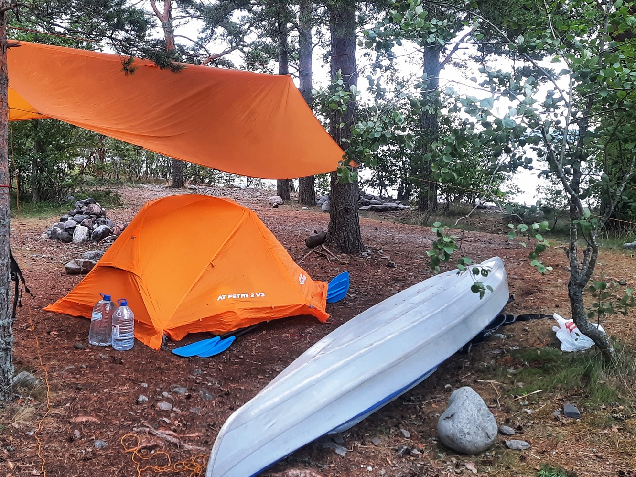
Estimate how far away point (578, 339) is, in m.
3.62
